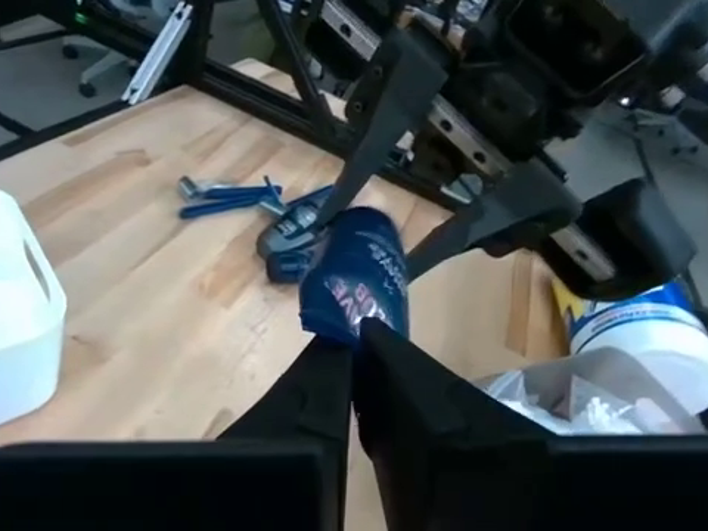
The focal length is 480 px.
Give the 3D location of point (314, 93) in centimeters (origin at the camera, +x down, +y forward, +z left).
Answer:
(-22.6, 62.9, 5.3)

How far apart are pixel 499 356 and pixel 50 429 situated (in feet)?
1.248

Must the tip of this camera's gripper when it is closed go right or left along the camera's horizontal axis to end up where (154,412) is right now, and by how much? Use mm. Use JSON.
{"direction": "left", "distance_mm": 138}

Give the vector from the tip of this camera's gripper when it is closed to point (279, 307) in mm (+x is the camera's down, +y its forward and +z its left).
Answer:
(20, 316, 69)

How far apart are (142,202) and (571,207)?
15.86 inches

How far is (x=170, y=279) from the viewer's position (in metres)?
0.404

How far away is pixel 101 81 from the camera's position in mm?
2197

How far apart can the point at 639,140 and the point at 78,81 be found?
15.688ft

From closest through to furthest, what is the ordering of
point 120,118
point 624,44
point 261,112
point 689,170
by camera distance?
point 624,44 → point 120,118 → point 261,112 → point 689,170

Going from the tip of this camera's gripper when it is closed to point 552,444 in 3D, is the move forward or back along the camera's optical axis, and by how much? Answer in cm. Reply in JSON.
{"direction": "back", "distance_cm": 7.3}

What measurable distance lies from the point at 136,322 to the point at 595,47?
339 mm

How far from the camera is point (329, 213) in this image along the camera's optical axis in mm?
181

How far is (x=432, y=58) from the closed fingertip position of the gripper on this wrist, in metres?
0.135

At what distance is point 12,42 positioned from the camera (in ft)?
7.246

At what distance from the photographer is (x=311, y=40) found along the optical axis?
22.2 centimetres

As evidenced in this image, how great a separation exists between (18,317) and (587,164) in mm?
4061

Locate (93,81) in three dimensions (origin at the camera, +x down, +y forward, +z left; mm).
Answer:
(-874, 2177, 1240)

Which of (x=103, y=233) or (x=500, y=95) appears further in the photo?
(x=103, y=233)

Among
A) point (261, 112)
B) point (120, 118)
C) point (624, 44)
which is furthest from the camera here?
point (261, 112)

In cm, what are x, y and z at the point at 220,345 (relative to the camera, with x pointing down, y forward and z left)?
(6.4, 37.5, 10.6)

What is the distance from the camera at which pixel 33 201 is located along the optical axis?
1.355 ft

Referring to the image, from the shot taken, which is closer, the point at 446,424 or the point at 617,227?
the point at 446,424

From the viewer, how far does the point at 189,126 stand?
0.596 metres

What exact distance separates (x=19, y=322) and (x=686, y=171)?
531.1 cm

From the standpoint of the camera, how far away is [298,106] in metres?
0.696

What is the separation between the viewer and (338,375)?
0.249ft

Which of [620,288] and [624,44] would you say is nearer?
[624,44]
